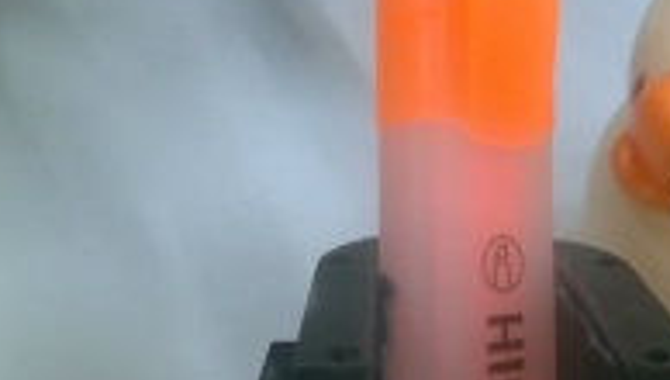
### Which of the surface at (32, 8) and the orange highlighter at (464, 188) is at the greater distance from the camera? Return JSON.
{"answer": "surface at (32, 8)"}

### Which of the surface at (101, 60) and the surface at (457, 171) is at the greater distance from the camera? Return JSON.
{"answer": "surface at (101, 60)"}

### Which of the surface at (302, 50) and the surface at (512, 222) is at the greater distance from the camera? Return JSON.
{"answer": "surface at (302, 50)"}

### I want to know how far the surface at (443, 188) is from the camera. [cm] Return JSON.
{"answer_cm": 8.4}

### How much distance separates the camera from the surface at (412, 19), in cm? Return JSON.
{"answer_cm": 9.4}

